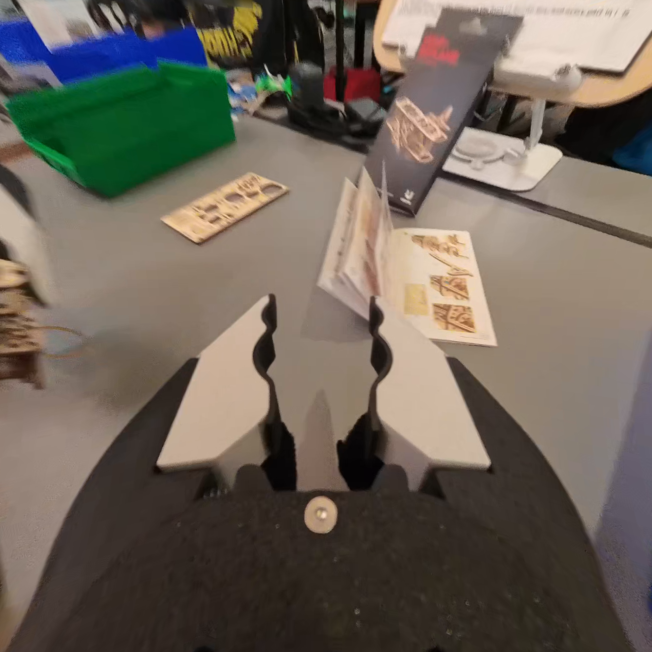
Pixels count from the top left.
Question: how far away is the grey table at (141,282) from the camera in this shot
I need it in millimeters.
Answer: Close to 314 millimeters.

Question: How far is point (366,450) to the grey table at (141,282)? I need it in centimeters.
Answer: approx 30.2 centimeters

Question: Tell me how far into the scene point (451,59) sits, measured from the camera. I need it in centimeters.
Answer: Roughly 30.6 centimeters.

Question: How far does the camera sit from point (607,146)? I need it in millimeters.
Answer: Close to 1479 millimeters.

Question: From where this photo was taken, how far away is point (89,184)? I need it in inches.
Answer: The camera is 15.9 inches from point (89,184).

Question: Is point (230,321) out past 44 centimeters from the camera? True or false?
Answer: False.

